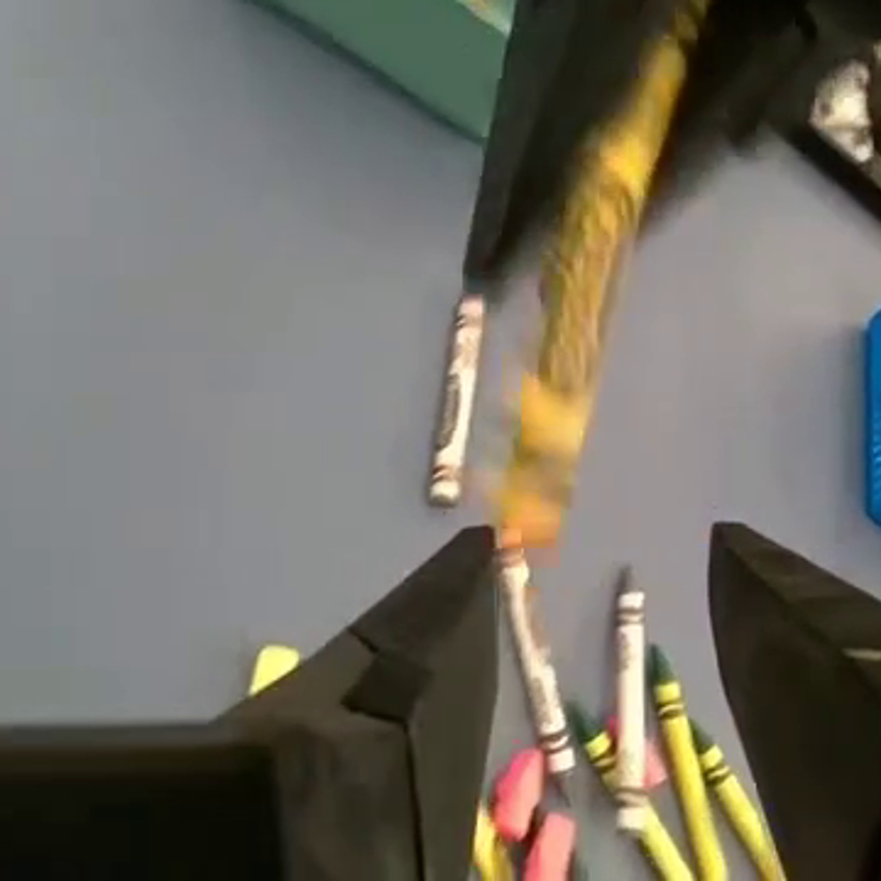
### If the photo were rotated 180 degrees, would the yellow crayon seen at [664, 686] be to the right or left of the white crayon seen at [468, 309]?
left

### To drag a selection box from the center of the white crayon seen at [468, 309] to the center of the yellow crayon seen at [664, 686] in top-origin pixel coordinates, would the y displacement be positive or negative?
positive

### In this photo, which way should my eyes move to go from the white crayon seen at [468, 309] to the yellow crayon seen at [664, 686], left or right?
right

